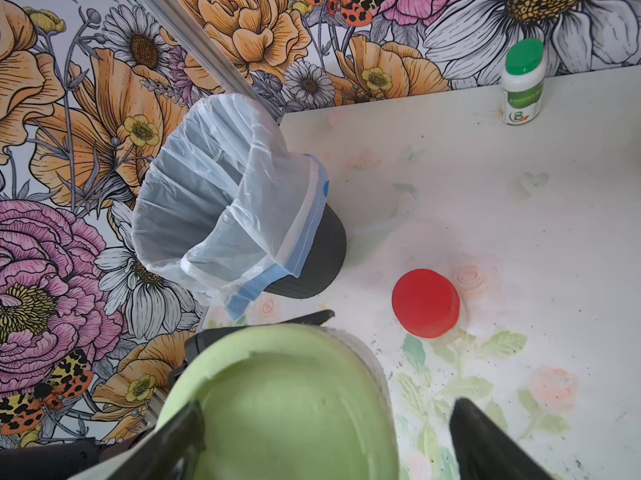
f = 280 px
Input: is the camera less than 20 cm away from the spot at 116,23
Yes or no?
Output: No.
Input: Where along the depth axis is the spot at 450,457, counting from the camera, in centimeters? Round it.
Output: 34 cm.
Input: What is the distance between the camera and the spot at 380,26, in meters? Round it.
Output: 0.48 m.
